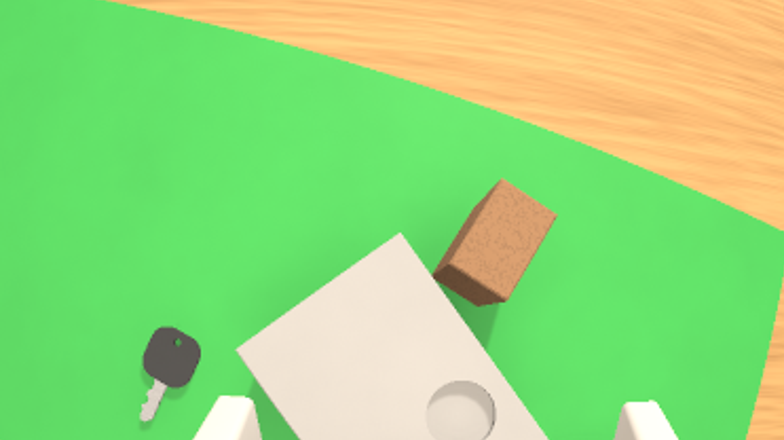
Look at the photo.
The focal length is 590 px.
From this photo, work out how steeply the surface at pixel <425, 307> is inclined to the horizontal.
0 deg
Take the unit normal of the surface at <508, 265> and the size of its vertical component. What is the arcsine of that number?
90 deg
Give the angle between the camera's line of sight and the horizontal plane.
79 deg
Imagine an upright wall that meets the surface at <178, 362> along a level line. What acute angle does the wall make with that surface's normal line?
0 deg
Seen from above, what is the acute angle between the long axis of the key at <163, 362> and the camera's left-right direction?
63 deg
